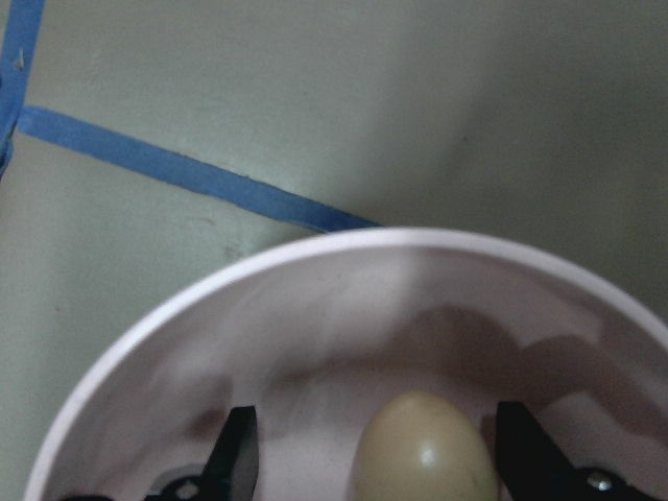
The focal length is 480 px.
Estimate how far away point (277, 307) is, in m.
0.146
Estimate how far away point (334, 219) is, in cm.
15.7
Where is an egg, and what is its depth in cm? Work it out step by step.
Pixel: (423, 451)
Edge pixels: (358, 446), (485, 446)
Apparent span = 485 - 358 = 127 px
True span: about 3.6 cm
Distance from the camera = focal length * true span / apparent span = 480 * 3.6 / 127 = 13.6 cm
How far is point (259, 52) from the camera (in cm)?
14.8
